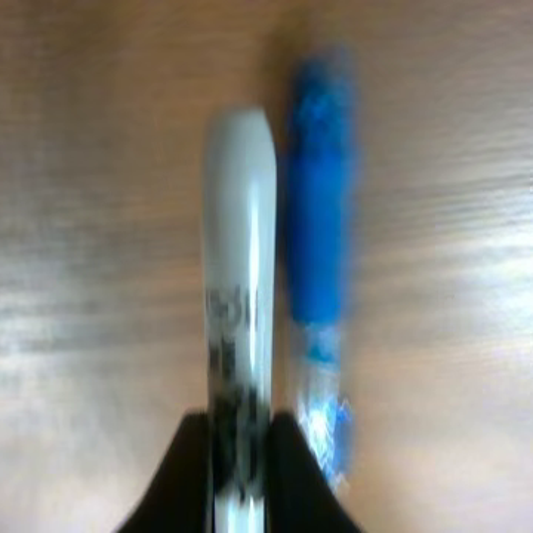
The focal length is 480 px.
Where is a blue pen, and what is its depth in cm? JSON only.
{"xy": [320, 182], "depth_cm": 10.8}
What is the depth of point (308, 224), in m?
0.11
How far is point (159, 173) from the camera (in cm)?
10.9
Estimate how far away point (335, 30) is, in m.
0.10
